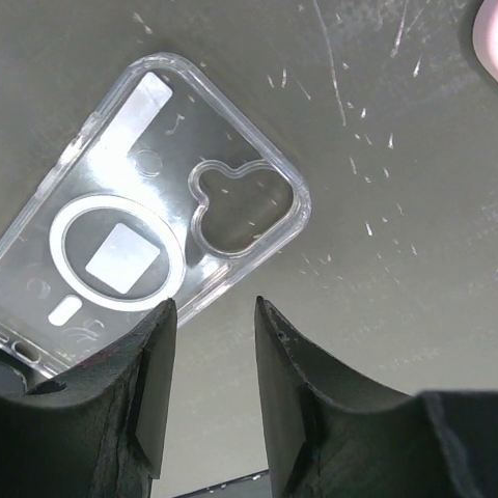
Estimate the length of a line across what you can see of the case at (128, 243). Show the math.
True span ≈ 8.1 cm
Endpoints: (53, 168), (197, 311)
Apparent span = sqrt((197 - 53)^2 + (311 - 168)^2) = 203 px
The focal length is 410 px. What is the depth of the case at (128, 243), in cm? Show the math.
Distance from the camera = focal length * true span / apparent span = 410 * 8.1 / 203 = 16.4 cm
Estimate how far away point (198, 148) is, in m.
0.140
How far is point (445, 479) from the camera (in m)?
0.031
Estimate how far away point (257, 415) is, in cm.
21.0
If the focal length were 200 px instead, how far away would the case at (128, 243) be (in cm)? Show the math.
Distance from the camera = focal length * true span / apparent span = 200 * 8.1 / 203 = 8.0 cm
